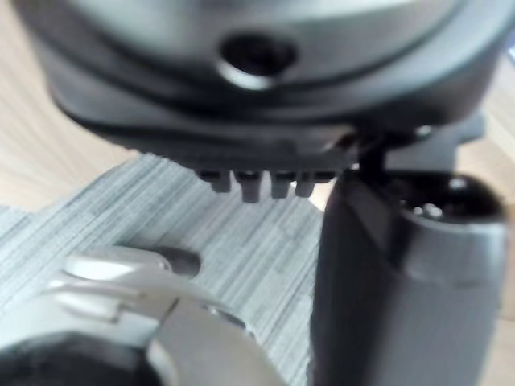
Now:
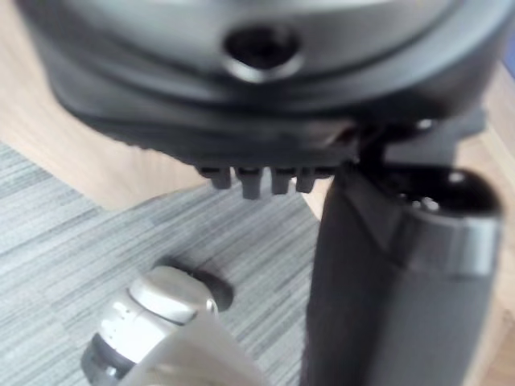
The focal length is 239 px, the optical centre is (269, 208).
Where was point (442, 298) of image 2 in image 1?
moved
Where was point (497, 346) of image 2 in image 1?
hidden
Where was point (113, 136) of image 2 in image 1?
on the gripper
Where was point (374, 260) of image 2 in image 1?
on the gripper
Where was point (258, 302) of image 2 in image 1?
[228, 260]
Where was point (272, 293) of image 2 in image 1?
[240, 248]
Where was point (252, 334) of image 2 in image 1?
[230, 291]
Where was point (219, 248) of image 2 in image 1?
[172, 221]
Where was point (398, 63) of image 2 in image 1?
moved
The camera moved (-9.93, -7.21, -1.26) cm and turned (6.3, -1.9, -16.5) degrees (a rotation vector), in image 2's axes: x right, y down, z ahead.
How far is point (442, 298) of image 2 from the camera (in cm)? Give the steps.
In image 1: it moved, so can't triangulate
Depth by eye ≈ 4.0 cm
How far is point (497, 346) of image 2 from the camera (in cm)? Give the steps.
In image 1: hidden, so can't triangulate
Depth by eye ≈ 73.7 cm
